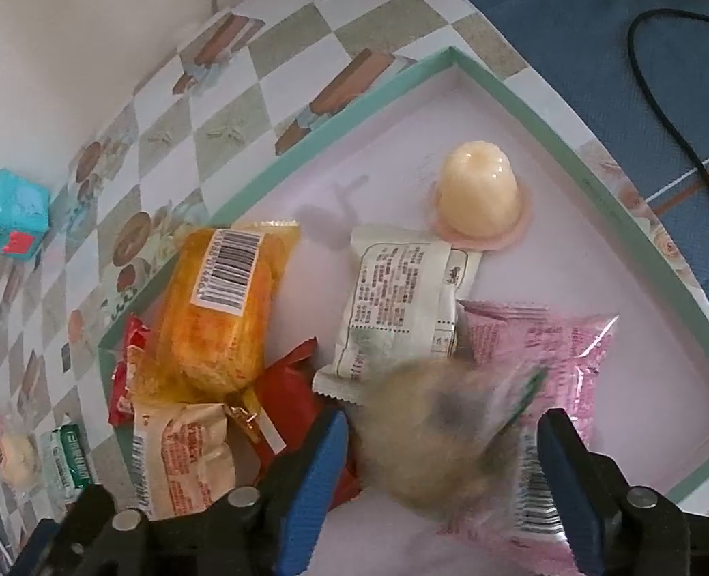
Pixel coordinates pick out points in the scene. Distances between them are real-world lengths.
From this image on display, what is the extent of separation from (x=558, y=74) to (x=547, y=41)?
29 mm

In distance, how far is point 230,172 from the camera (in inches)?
10.73

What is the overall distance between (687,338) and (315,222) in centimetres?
19.4

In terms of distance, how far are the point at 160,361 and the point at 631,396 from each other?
0.21m

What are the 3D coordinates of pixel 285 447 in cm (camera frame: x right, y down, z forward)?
(-3.3, 6.9, 17.6)

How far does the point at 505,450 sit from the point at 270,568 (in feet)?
0.30

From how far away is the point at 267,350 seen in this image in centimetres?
22.4

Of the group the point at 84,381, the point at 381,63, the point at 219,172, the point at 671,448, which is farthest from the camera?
the point at 84,381

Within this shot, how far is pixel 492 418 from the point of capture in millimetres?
128

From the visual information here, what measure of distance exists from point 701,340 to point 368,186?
17.8 cm

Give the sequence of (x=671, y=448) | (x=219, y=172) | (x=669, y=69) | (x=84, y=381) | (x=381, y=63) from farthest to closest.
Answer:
(x=84, y=381) > (x=219, y=172) > (x=381, y=63) > (x=669, y=69) > (x=671, y=448)

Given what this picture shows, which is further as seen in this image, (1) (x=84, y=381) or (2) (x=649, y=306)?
(1) (x=84, y=381)

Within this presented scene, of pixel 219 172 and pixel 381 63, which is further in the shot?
pixel 219 172

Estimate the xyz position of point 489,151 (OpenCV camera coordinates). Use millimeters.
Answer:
(53, -56, 157)

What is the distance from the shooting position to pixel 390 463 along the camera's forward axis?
13.8cm

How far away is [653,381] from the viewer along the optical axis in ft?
0.46

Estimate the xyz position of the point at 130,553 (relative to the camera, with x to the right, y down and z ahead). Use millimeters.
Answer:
(-44, 46, 58)

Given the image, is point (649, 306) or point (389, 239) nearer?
point (649, 306)

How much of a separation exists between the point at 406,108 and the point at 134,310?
0.674 feet

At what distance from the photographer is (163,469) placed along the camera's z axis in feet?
0.50

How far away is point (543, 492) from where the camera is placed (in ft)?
0.37

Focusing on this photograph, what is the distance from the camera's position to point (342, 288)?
212mm

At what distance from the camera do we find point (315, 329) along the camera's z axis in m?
0.21
